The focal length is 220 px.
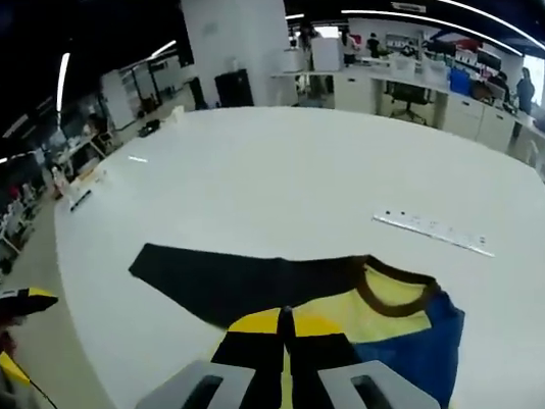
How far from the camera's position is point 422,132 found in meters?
0.637

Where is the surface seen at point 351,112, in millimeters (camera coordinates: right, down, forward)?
(334, -402, 832)

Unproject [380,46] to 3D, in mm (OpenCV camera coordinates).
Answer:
(2952, -4626, 4391)

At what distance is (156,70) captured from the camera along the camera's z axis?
4.901 metres

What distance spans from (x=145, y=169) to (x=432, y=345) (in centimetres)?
101.0

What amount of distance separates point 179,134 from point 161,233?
759 millimetres

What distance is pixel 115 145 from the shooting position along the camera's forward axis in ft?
14.060

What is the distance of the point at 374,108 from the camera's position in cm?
207.4

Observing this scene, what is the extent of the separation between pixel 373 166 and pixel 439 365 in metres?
0.474

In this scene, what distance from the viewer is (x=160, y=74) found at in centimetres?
504.4

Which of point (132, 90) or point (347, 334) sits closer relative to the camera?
point (347, 334)

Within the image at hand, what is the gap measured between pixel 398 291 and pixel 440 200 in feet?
0.879

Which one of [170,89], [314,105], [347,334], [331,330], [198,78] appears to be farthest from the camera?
[170,89]

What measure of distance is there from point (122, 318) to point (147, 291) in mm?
84

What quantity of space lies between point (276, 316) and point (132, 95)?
7.237 m

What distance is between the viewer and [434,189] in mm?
412

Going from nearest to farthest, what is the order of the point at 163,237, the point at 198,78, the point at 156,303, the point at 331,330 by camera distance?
the point at 331,330 < the point at 156,303 < the point at 163,237 < the point at 198,78

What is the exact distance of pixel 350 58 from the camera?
312.7cm

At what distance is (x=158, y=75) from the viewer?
5.023 m

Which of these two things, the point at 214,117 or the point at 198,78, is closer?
the point at 214,117

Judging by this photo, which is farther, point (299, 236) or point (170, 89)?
point (170, 89)

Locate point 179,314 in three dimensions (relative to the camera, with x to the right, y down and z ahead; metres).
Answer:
(-0.159, 0.180, 0.304)

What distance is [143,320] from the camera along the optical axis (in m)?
0.298
